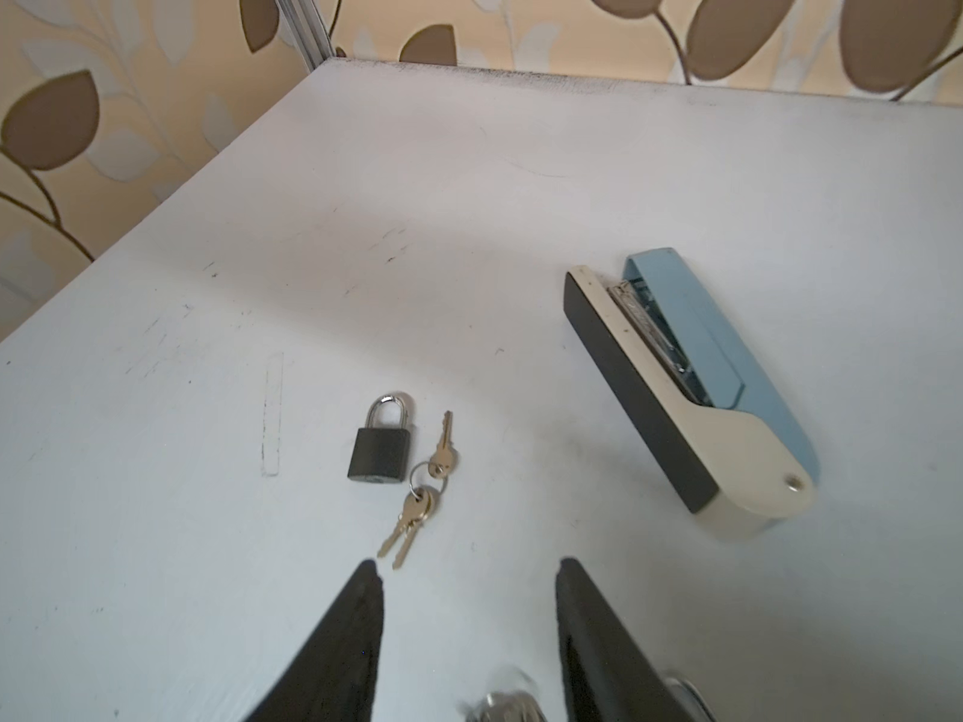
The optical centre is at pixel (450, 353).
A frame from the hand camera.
**Question:** If the gripper's fingertips are the origin and the axes are the camera's (x right, y down, z forward), what are the dark metal padlock's coordinates in cm?
**Answer:** (-5.1, 0.1, 14.1)

**Question:** If the gripper's fingertips are the origin and the axes are the camera's (x right, y down, z forward), what are the key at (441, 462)'s coordinates in cm?
**Answer:** (-1.6, 0.9, 13.7)

